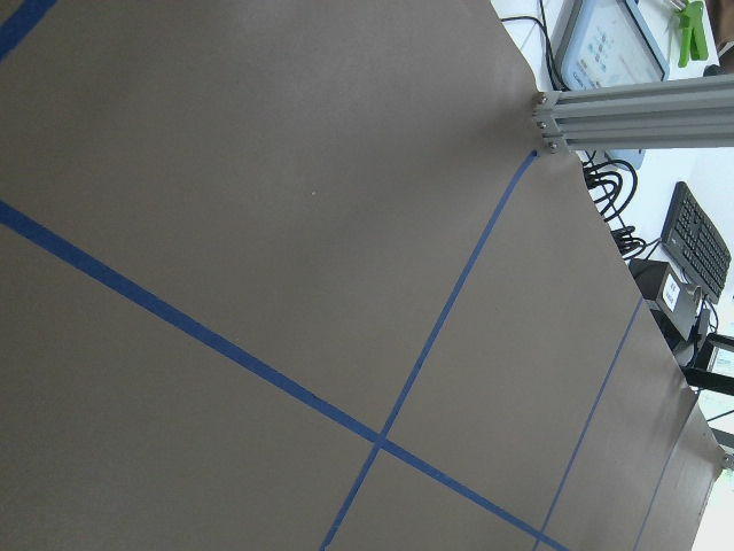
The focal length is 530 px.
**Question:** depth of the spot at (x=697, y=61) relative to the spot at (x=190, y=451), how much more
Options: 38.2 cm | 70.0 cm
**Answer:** 70.0 cm

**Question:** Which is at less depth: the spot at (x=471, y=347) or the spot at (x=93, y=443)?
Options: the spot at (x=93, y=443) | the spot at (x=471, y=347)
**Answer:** the spot at (x=93, y=443)

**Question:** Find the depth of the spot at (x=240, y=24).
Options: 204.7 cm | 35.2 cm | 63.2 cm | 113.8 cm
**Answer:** 35.2 cm

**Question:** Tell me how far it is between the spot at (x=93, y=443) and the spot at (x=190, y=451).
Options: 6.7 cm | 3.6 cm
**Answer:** 6.7 cm

